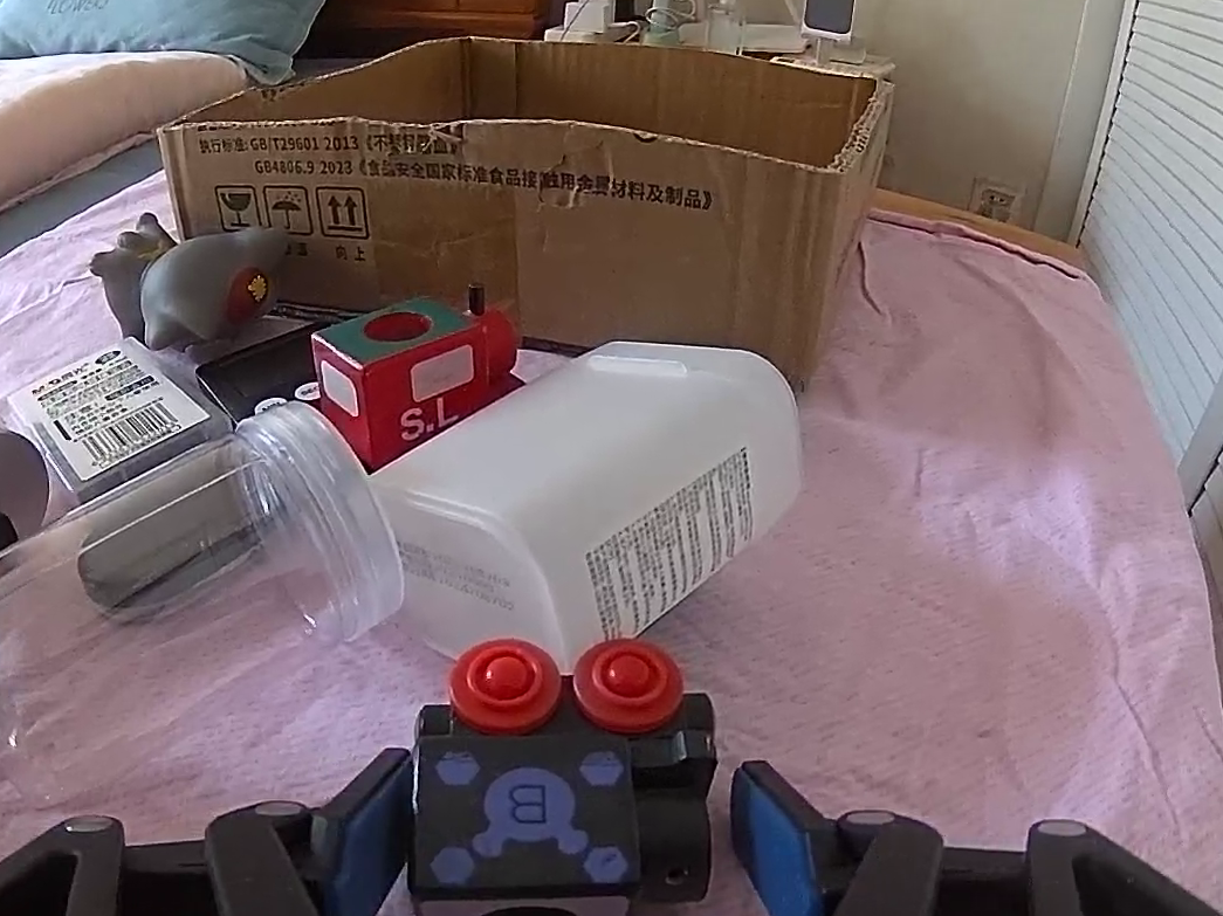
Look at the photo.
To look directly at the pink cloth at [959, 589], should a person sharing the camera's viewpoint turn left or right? right
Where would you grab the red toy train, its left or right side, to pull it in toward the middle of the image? right
